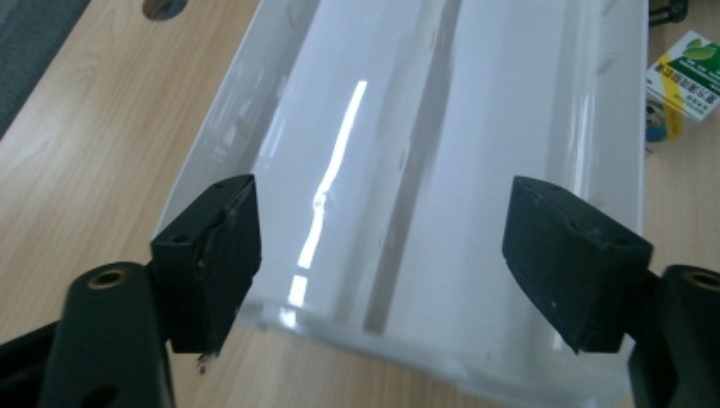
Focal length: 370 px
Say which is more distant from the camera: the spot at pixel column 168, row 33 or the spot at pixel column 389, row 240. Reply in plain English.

The spot at pixel column 168, row 33, I'd say.

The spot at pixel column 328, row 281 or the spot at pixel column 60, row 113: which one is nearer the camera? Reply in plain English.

The nearer one is the spot at pixel column 328, row 281.

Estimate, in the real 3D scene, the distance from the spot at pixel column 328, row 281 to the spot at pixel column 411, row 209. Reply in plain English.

It comes to 7.3 centimetres.

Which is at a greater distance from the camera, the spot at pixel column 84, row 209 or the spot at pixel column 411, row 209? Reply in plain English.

Looks like the spot at pixel column 84, row 209.

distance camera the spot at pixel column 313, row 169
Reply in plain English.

The camera is 26.6 centimetres from the spot at pixel column 313, row 169.

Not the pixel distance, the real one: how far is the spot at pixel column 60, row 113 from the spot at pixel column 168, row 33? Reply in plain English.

I get 12.6 centimetres.

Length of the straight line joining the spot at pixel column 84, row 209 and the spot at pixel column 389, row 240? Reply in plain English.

Roughly 25.6 centimetres in a straight line.

